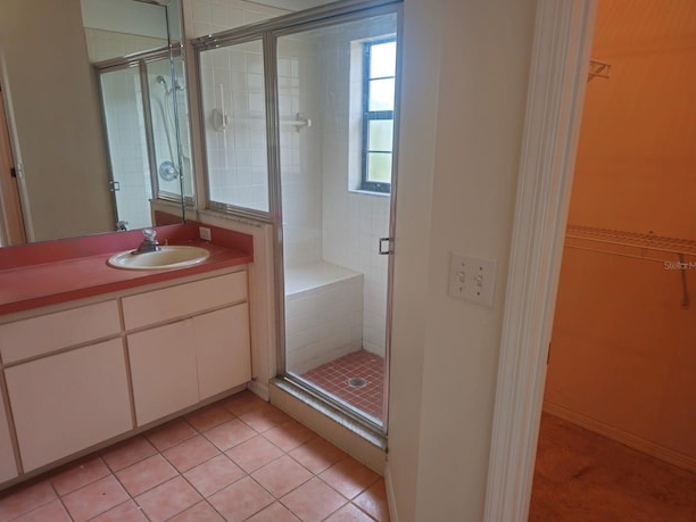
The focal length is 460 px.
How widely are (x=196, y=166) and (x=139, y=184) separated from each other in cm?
33

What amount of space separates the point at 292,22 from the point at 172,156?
3.55 feet

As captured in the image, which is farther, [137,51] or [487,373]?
[137,51]

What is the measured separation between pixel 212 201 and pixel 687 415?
8.67 ft

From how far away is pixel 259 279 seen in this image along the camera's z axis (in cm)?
246

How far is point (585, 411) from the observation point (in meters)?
2.37

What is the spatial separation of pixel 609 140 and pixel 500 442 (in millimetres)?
1566

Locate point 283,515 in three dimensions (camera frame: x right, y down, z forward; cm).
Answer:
(-25, 100, 180)

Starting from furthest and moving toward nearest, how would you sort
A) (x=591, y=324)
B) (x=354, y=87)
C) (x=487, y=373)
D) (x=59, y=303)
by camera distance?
(x=354, y=87)
(x=591, y=324)
(x=59, y=303)
(x=487, y=373)

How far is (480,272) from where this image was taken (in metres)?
1.12

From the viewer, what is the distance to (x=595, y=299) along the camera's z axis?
2.25 m

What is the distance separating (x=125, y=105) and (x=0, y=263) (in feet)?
3.22

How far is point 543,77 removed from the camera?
934mm

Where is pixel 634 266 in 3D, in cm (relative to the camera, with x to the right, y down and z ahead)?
(129, 3, 209)

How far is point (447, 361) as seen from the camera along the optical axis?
123 centimetres

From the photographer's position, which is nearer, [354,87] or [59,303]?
[59,303]

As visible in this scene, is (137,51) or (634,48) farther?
(137,51)

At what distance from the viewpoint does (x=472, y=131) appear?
1.07m

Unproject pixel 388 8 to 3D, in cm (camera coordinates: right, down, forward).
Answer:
(15, -93, 171)

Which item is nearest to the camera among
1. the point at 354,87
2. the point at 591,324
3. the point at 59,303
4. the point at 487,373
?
the point at 487,373

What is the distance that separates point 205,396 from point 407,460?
1.30m

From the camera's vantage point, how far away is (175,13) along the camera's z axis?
250 centimetres

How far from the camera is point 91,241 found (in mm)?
2314
